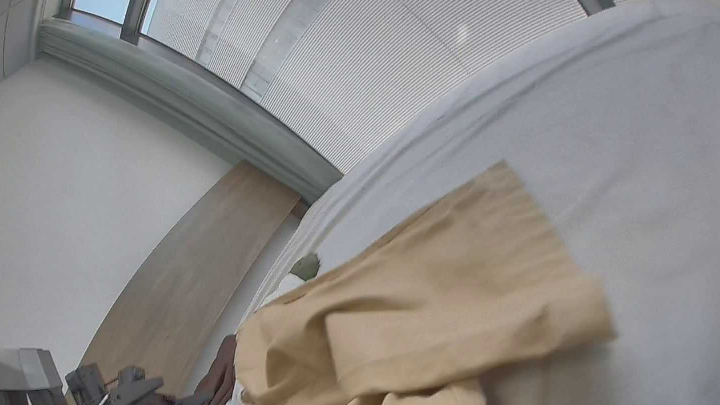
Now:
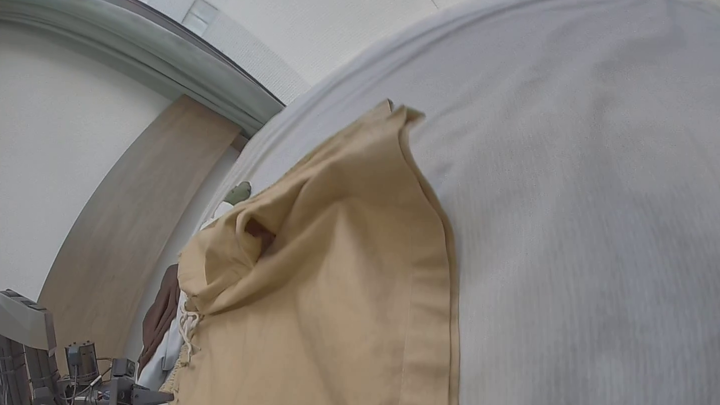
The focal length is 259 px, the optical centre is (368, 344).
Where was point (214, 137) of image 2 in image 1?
[274, 204]
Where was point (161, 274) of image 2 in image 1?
[217, 341]
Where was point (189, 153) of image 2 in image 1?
[251, 218]
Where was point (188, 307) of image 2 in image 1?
[246, 398]
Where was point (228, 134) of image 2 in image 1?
[288, 202]
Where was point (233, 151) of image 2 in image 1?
[294, 218]
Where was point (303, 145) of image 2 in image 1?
[382, 214]
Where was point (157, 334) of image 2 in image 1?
out of view
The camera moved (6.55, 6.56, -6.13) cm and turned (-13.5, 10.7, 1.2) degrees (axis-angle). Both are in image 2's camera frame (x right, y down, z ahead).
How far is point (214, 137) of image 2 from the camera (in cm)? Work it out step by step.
Match in image 1: (274, 204)
Lens distortion: too large to triangulate
Depth by eye ≈ 95.3 cm
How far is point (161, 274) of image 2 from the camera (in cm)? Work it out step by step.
Match in image 1: (217, 341)
Lens distortion: too large to triangulate
Depth by eye ≈ 87.1 cm
